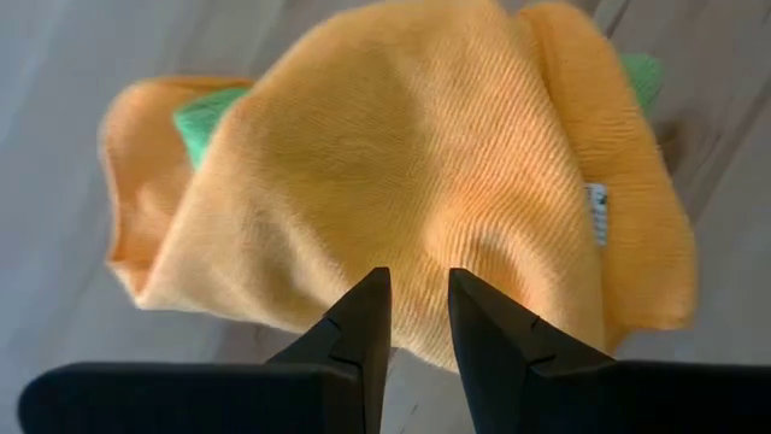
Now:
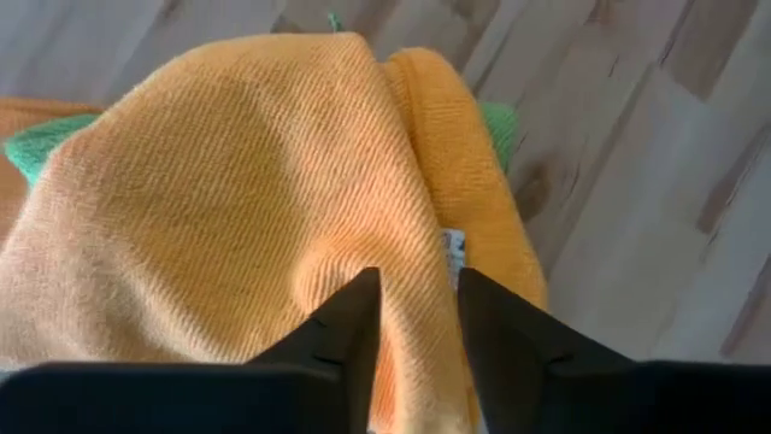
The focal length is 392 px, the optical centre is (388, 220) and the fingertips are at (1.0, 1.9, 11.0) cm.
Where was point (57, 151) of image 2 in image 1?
[227, 113]
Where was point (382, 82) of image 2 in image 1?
[516, 35]
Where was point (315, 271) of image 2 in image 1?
[451, 224]
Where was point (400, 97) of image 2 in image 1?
[535, 49]
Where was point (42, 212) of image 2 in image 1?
[216, 167]
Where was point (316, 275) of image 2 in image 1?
[452, 228]
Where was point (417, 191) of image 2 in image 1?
[559, 142]
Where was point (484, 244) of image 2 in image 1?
[628, 197]
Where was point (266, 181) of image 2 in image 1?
[403, 139]
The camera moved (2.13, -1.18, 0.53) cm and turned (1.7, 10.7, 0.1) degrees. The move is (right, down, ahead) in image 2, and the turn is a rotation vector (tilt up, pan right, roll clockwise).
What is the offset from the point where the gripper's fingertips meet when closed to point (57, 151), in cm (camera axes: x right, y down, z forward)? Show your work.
Match in image 1: (227, 113)
Lens distortion: small
Without the rotation = (227, 113) rotated by (-1.7, -10.7, -0.1) degrees = (135, 116)
Disparity in x = 135 - 57 = 78 px
Pixels from centre = 135 - 388 = -253 px
Depth = (focal length * move right - pixels from centre * move ahead) / disparity = (392 * 2.13 - (-253) * 0.53) / 78 = (834.96 - (-134.09)) / 78 = 969.05 / 78 = 12.4 cm
Right of the camera = (x - centre x) * depth / focal length = (57 - 388) * 12.4 / 392 = -10.5 cm
Down from the camera = (y - centre y) * depth / focal length = (151 - 220) * 12.4 / 392 = -2.2 cm
Offset = (right, down, depth) - fingertips = (-10.5, -2.2, 12.4) - (1.0, 1.9, 11.0) = (-11.5, -4.1, 1.4) cm
If I closed now, would that point be between the fingertips? no
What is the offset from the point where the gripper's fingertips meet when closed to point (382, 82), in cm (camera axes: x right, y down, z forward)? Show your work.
Match in image 1: (516, 35)
Lens distortion: small
Without the rotation = (516, 35) rotated by (-1.7, -10.7, -0.1) degrees = (437, 56)
Disparity in x = 437 - 382 = 55 px
Pixels from centre = 437 - 388 = 49 px
Depth = (focal length * move right - pixels from centre * move ahead) / disparity = (392 * 2.13 - 49 * 0.53) / 55 = (834.96 - 25.97) / 55 = 808.99 / 55 = 14.7 cm
Right of the camera = (x - centre x) * depth / focal length = (382 - 388) * 14.7 / 392 = -0.2 cm
Down from the camera = (y - centre y) * depth / focal length = (82 - 220) * 14.7 / 392 = -5.2 cm
Offset = (right, down, depth) - fingertips = (-0.2, -5.2, 14.7) - (1.0, 1.9, 11.0) = (-1.2, -7.1, 3.7) cm
If I closed now, would that point be between the fingertips? no
